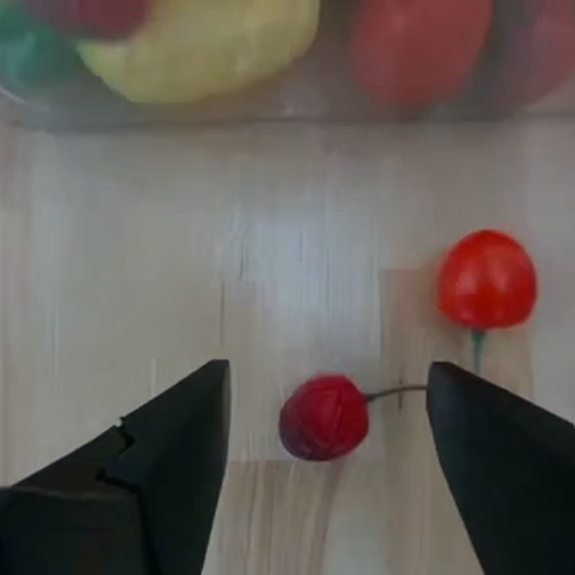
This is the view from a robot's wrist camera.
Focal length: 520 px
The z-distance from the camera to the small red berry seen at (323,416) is 0.117 metres.
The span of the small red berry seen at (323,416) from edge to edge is 0.020 metres.
